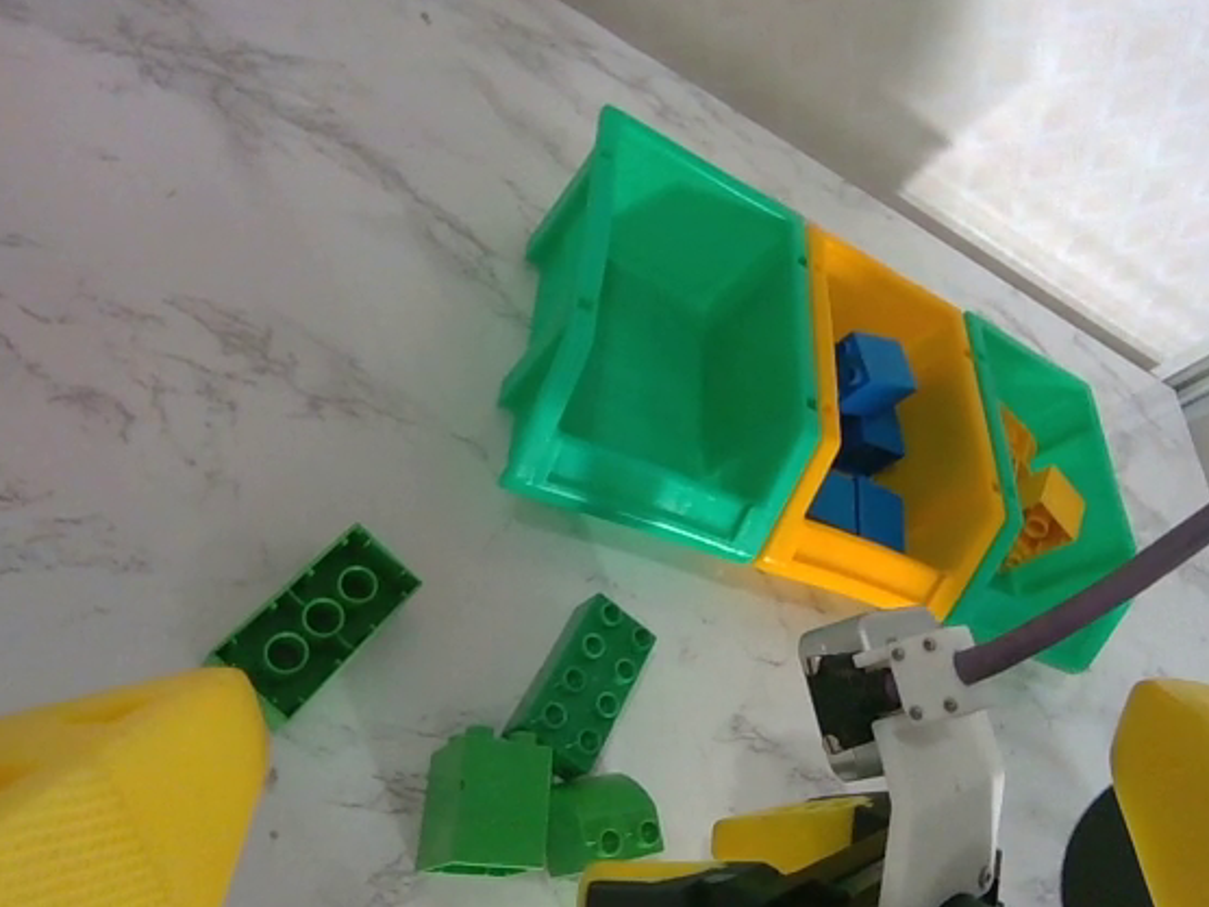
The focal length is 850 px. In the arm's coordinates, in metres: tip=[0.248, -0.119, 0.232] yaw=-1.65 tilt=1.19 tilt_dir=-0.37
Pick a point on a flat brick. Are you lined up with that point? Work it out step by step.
Flat brick: pixel (316, 623)
Where the gripper would land if lowered vertically: (256, 888)
Error right in the picture ≈ -0.005 m (as if seen from straight overhead; perspective puts the point's pixel right of the landing spot)
Error up in the picture ≈ 0.076 m
Picture right, in the arm's axes = (cos(yaw), sin(yaw)) = (cos(-1.65), sin(-1.65)) = (-0.079, -0.997)
Picture up, in the arm's axes = (-sin(yaw), cos(yaw)) = (0.997, -0.079)
Move = error right * picture right + error up * picture up = -0.005 * (-0.079, -0.997) + 0.076 * (0.997, -0.079) = (0.076, -0.001) m
Goal = tip + move = (0.248, -0.119) + (0.076, -0.001) = (0.324, -0.120) m
Distance to move = sqrt(0.076^2 + (-0.001)^2) = 0.076 m
Lined up (within 0.02 m)? 0.076 >= 0.02, so no
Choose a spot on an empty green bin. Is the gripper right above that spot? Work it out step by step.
Empty green bin: pixel (672, 351)
Where the gripper would land if lowered vertically: (256, 888)
Error right in the picture ≈ 0.137 m
Error up in the picture ≈ 0.268 m
Picture right, in the arm's axes = (cos(yaw), sin(yaw)) = (cos(-1.65), sin(-1.65)) = (-0.079, -0.997)
Picture up, in the arm's axes = (-sin(yaw), cos(yaw)) = (0.997, -0.079)
Move = error right * picture right + error up * picture up = 0.137 * (-0.079, -0.997) + 0.268 * (0.997, -0.079) = (0.256, -0.158) m
Goal = tip + move = (0.248, -0.119) + (0.256, -0.158) = (0.504, -0.277) m
Distance to move = sqrt(0.256^2 + (-0.158)^2) = 0.301 m
Lined up (within 0.02 m)? 0.301 >= 0.02, so no
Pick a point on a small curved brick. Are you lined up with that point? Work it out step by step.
Small curved brick: pixel (596, 816)
Where the gripper would land if lowered vertically: (256, 888)
Error right in the picture ≈ 0.098 m
Error up in the picture ≈ 0.028 m
Picture right, in the arm's axes = (cos(yaw), sin(yaw)) = (cos(-1.65), sin(-1.65)) = (-0.079, -0.997)
Picture up, in the arm's axes = (-sin(yaw), cos(yaw)) = (0.997, -0.079)
Move = error right * picture right + error up * picture up = 0.098 * (-0.079, -0.997) + 0.028 * (0.997, -0.079) = (0.020, -0.100) m
Goal = tip + move = (0.248, -0.119) + (0.020, -0.100) = (0.268, -0.219) m
Distance to move = sqrt(0.020^2 + (-0.100)^2) = 0.102 m
Lined up (within 0.02 m)? 0.102 >= 0.02, so no
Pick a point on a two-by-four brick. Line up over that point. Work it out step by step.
Two-by-four brick: pixel (583, 686)
Where the gripper would land if lowered vertically: (256, 888)
Error right in the picture ≈ 0.091 m
Error up in the picture ≈ 0.072 m
Picture right, in the arm's axes = (cos(yaw), sin(yaw)) = (cos(-1.65), sin(-1.65)) = (-0.079, -0.997)
Picture up, in the arm's axes = (-sin(yaw), cos(yaw)) = (0.997, -0.079)
Move = error right * picture right + error up * picture up = 0.091 * (-0.079, -0.997) + 0.072 * (0.997, -0.079) = (0.065, -0.096) m
Goal = tip + move = (0.248, -0.119) + (0.065, -0.096) = (0.313, -0.215) m
Distance to move = sqrt(0.065^2 + (-0.096)^2) = 0.116 m
Already lined up (within 0.02 m)? 0.116 >= 0.02, so no
